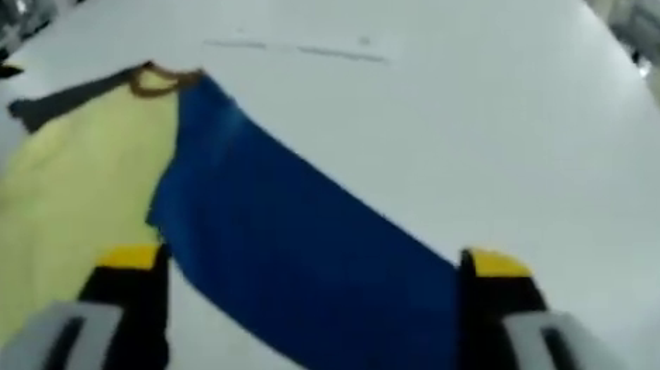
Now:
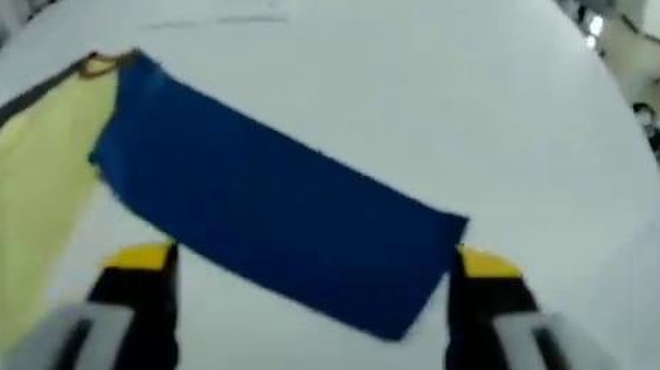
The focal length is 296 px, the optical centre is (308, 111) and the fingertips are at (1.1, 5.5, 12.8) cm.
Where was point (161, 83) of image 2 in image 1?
[238, 126]
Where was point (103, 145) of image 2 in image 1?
[161, 199]
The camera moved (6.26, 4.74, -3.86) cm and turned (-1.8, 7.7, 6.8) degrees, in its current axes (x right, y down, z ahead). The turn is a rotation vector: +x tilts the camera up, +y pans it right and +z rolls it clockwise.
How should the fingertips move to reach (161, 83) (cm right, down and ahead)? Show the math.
Match in image 1: (238, 126)
Lens distortion: too large to triangulate
Depth ≈ 30.6 cm
Right of the camera ≈ -16.7 cm
Down from the camera ≈ -3.2 cm
From the fingertips = (right, down, depth) − fingertips = (-16.7, -3.2, 30.6) − (1.1, 5.5, 12.8) = (-17.8, -8.7, 17.8) cm
If I closed now, would that point be between the fingertips? no
